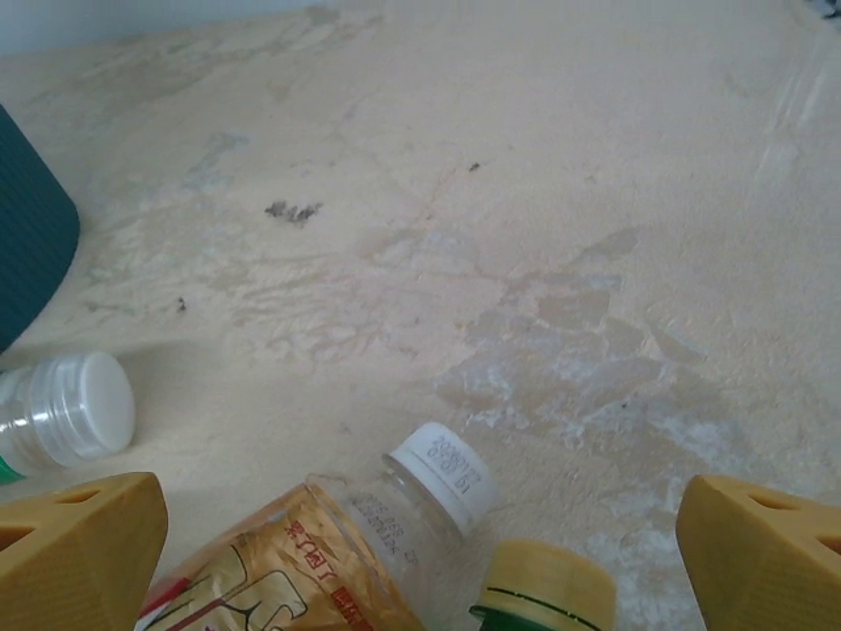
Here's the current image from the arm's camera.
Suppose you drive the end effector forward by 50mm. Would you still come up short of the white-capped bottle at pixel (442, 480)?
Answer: no
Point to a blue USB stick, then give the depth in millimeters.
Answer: This photo doesn't show any blue USB stick.
